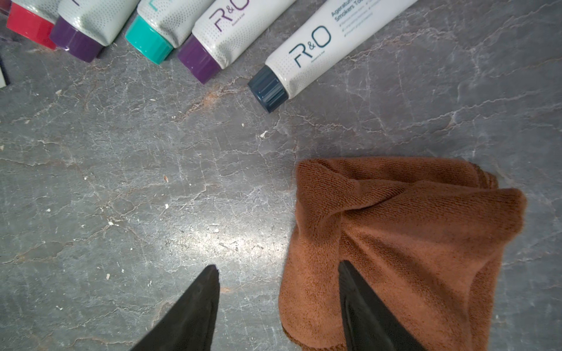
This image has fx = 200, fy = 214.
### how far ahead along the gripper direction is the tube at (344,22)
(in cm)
9.9

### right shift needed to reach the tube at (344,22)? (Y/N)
Y

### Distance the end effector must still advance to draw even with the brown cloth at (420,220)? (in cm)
4.7

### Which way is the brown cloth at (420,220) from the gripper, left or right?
right

